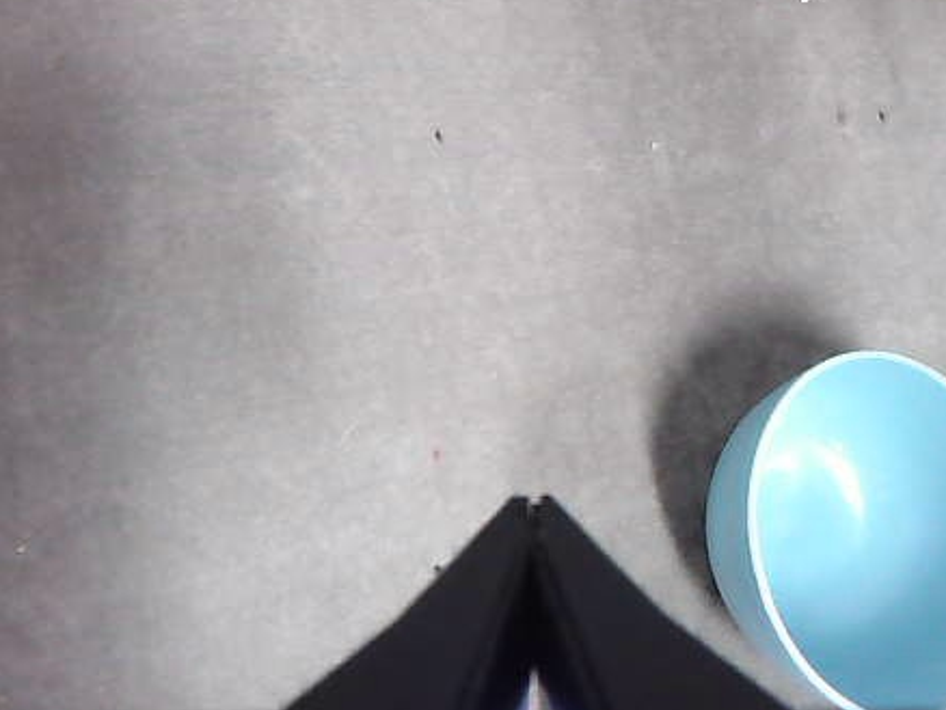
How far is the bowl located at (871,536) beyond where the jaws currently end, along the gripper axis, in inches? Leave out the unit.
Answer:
8.6
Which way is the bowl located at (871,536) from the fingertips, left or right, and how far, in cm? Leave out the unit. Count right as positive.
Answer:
12.8
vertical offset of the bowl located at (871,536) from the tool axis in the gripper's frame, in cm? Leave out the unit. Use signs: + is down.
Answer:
13.3
